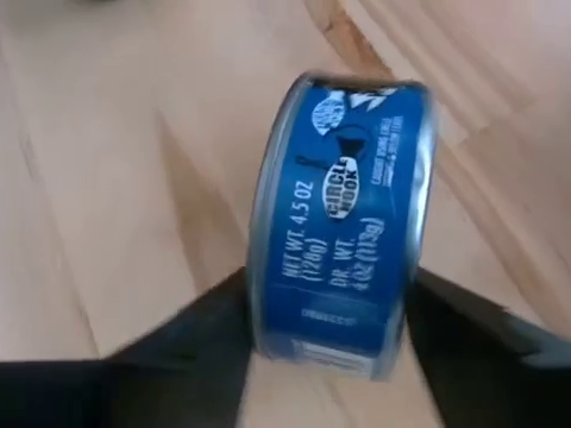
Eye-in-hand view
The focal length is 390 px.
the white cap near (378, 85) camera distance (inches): No white cap visible.
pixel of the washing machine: Not in view.
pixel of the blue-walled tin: (340, 226)
